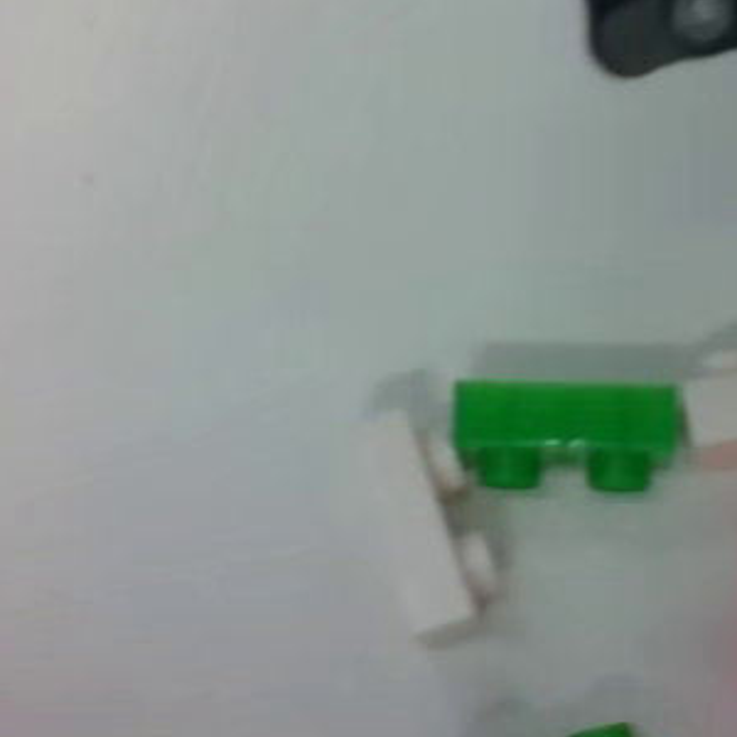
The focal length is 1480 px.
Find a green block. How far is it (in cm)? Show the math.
Pixel: (517, 428)
Opposite edges: (454, 434), (680, 440)
Span in pixels = sqrt((680 - 454)^2 + (440 - 434)^2) = 226 px
True span ≈ 3.2 cm
Distance = focal length * true span / span in pixels = 1480 * 3.2 / 226 = 21.0 cm
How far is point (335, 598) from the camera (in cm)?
21.7
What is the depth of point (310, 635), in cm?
21.6
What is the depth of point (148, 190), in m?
0.237
